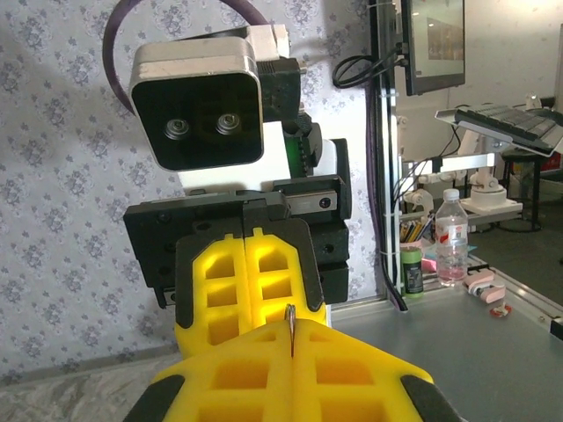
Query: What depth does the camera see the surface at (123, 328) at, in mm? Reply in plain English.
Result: About 736mm from the camera.
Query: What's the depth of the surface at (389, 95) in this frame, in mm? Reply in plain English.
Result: Maybe 661mm.
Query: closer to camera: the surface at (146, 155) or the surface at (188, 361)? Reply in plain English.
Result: The surface at (188, 361) is in front.
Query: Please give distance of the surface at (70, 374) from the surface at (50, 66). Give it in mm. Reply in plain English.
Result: roughly 575mm
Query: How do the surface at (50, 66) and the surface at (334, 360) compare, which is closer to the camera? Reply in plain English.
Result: It's the surface at (334, 360).
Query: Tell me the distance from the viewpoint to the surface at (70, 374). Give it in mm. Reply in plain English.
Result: 665mm from the camera.
